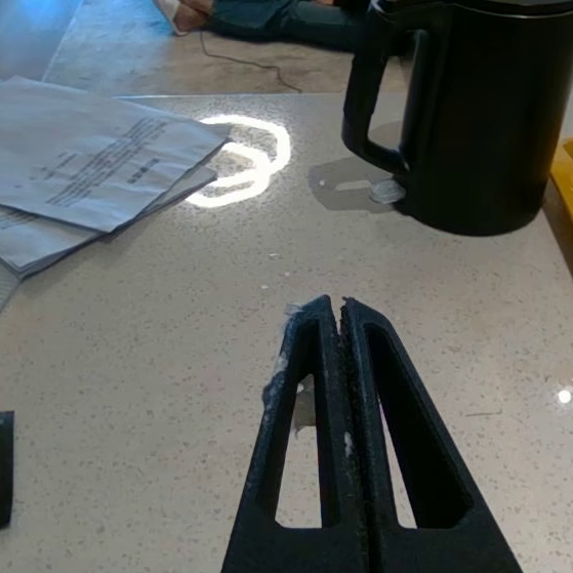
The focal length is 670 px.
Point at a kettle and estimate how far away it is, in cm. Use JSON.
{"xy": [495, 28], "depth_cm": 45.2}
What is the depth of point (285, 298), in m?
0.516
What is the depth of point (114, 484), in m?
0.408
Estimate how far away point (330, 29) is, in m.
2.613
